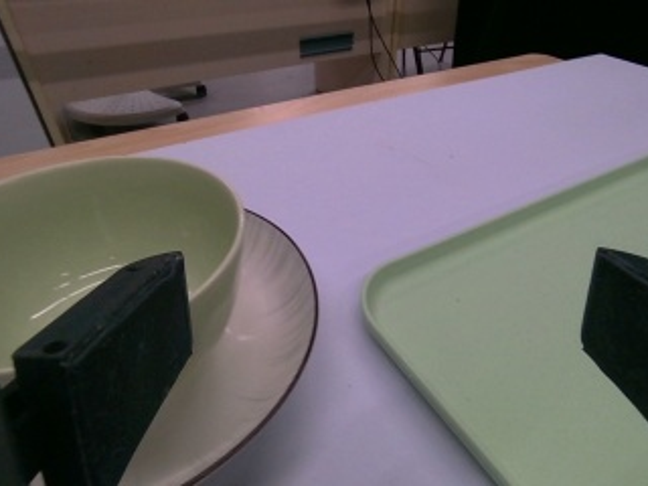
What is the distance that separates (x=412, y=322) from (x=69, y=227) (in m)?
0.170

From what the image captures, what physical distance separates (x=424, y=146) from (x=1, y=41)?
1177mm

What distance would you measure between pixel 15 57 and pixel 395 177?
1.190 m

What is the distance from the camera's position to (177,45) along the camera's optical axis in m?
1.263

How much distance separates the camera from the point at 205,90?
2.075 m

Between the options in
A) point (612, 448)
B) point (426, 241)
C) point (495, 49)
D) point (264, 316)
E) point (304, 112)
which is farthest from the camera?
point (495, 49)

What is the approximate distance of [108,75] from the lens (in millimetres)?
1222

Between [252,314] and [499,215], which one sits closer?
[252,314]

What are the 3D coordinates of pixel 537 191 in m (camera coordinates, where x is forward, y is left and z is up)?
(0.323, -0.161, 0.039)

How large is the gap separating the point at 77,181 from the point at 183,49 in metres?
1.231

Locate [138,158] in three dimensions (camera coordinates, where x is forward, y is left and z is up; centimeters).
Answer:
(20.7, 8.6, 3.9)

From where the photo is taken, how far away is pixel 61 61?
3.787 feet

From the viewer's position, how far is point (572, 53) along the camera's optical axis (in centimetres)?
103.8

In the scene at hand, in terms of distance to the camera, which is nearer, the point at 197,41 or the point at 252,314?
the point at 252,314

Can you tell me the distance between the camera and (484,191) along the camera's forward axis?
323 millimetres

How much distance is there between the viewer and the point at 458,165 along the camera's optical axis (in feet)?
1.162

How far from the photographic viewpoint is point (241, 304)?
0.228 meters

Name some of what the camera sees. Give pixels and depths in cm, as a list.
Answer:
- bowl [63, 252]: 20.8 cm
